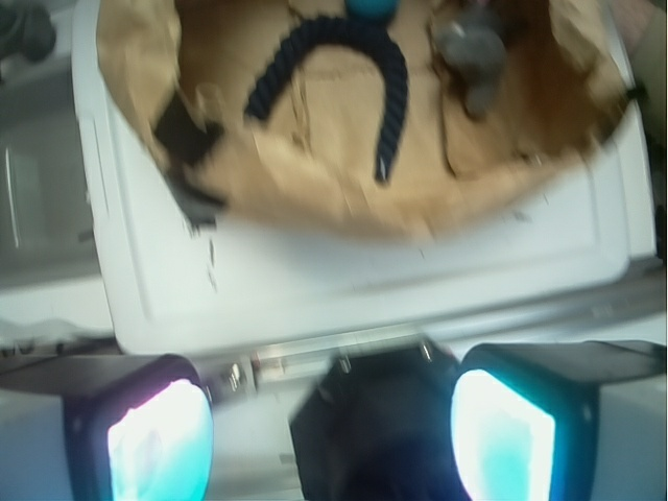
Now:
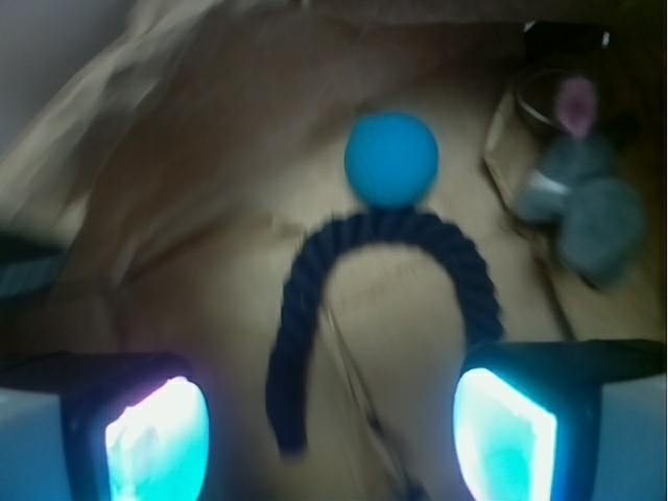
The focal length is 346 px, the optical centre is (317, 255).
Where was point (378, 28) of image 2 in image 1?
out of view
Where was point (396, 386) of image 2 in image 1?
[327, 137]
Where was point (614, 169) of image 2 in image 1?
[496, 32]
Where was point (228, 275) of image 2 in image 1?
[245, 29]
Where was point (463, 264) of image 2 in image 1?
[394, 68]
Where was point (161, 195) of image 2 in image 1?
out of view
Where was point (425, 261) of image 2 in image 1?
[372, 67]
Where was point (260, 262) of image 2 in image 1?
[269, 29]
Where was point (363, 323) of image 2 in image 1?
[321, 90]
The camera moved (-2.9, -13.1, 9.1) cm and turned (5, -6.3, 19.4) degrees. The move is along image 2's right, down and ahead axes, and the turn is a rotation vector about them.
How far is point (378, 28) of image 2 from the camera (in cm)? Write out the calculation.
Match in image 1: out of view, so can't triangulate
Depth by eye: about 13.8 cm
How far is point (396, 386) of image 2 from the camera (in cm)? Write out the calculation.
Match in image 1: (327, 137)
Lens distortion: small
Corrected for the turn = (327, 137) rotated by (-5, 6.3, -19.4) degrees = (330, 166)
Parallax in y = 166 - 386 = -220 px
Pixels from centre = 166 - 255 = -89 px
Depth = (focal length * move down - pixels from centre * move ahead) / parallax = (346 * (-13.1) - (-89) * 9.1) / (-220) = (-4532.6 - (-809.9)) / (-220) = -3722.7 / (-220) = 16.9 cm
